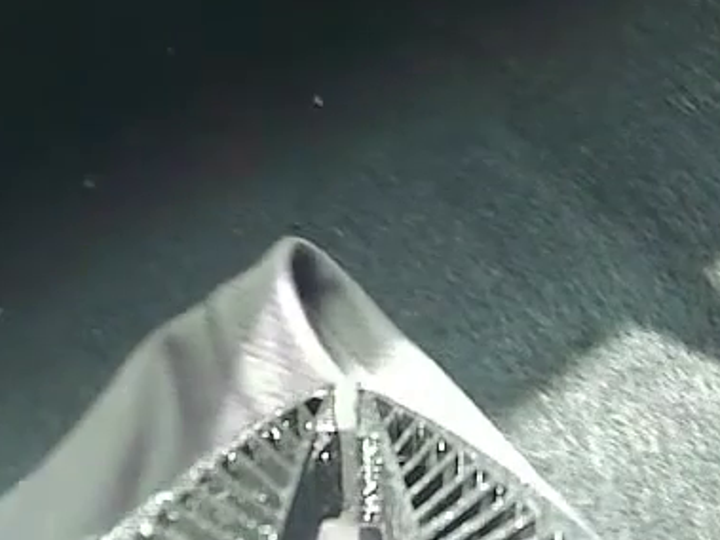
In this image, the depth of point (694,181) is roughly 216mm.
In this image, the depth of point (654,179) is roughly 218mm.
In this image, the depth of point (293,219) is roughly 216mm.
